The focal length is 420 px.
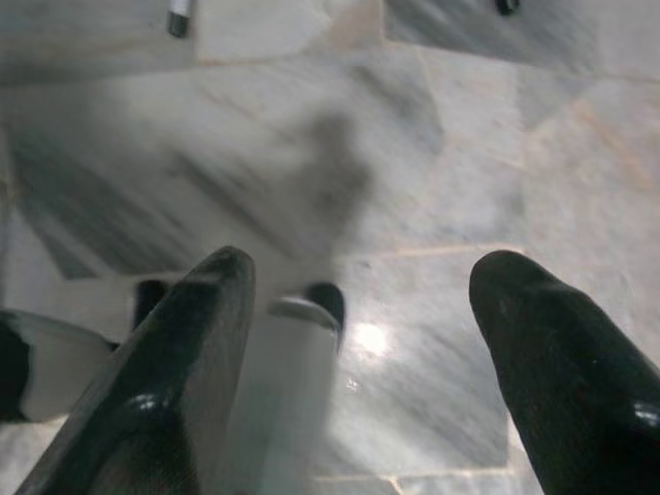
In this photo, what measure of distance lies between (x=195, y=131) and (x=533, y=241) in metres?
0.544

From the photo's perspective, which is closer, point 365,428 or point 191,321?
point 191,321

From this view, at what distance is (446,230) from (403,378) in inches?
9.03

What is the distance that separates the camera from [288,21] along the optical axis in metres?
0.655

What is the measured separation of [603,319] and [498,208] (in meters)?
0.603

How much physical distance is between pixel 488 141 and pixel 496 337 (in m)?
0.606

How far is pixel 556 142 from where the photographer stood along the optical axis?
2.068ft

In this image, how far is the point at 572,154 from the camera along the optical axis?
629 millimetres

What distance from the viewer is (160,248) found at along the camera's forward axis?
0.660 m

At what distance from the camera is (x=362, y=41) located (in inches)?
25.51

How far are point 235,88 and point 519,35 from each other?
1.445 feet

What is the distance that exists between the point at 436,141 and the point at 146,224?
0.469 metres

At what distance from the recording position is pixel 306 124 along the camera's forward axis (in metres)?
0.646

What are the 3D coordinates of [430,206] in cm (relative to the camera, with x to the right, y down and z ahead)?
(15.1, -5.3, 63.3)

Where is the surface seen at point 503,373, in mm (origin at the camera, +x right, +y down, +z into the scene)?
(35, 27, 85)

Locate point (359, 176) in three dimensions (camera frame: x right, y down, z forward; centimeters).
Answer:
(4.5, -9.8, 63.9)

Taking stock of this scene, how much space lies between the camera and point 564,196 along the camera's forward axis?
2.054 feet

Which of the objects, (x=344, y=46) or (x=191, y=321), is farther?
(x=344, y=46)

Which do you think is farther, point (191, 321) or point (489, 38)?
point (489, 38)

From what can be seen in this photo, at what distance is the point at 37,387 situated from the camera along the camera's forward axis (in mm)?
321

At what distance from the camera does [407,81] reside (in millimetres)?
642
